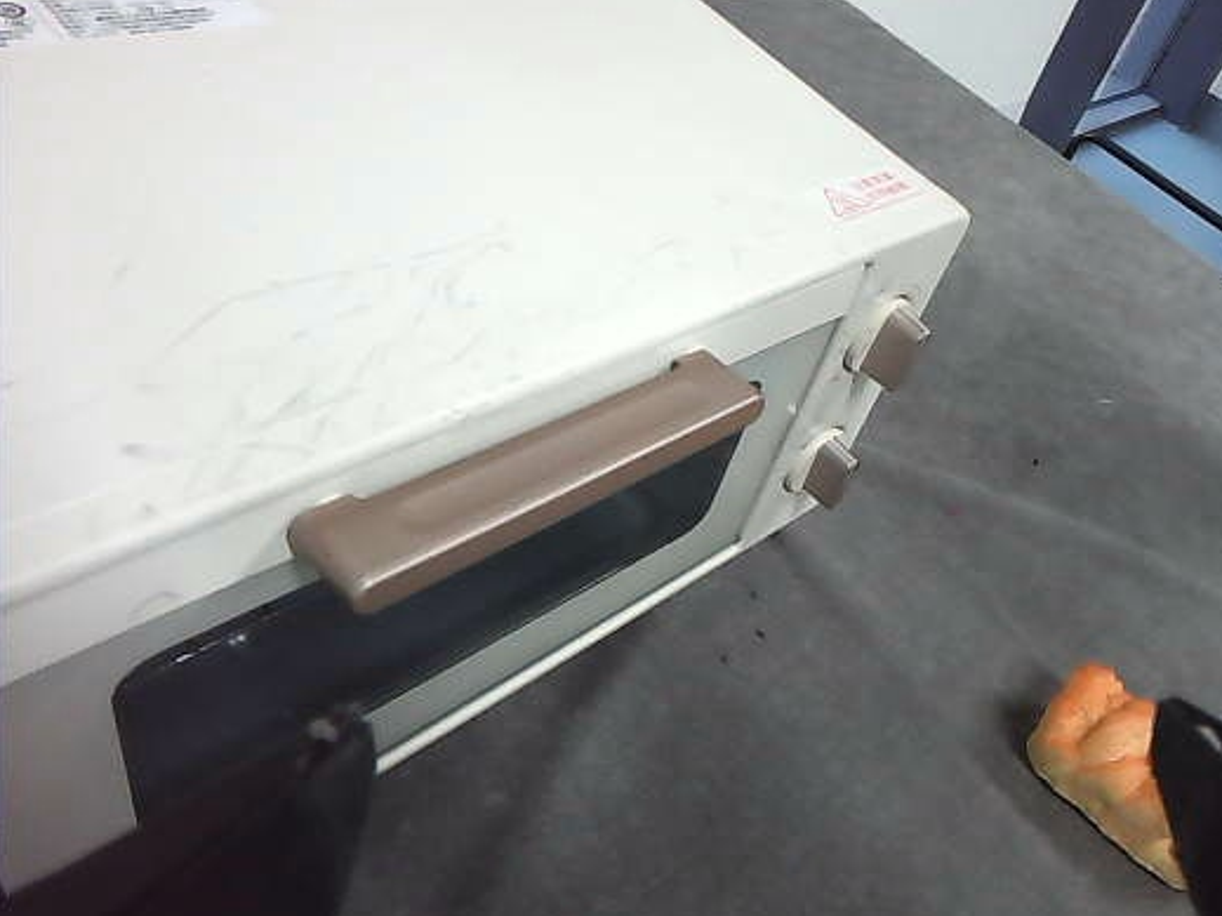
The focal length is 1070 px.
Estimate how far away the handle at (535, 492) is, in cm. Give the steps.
Physical span ≈ 2.6 cm
Opposite edges: (513, 439), (549, 526)
Span in the image = √((549 − 513)² + (526 − 439)²) = 94 px
Distance = focal length × physical span / span in the image = 1070 × 2.6 / 94 = 29.6 cm
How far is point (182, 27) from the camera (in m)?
0.333
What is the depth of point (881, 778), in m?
0.474
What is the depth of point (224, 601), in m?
0.249
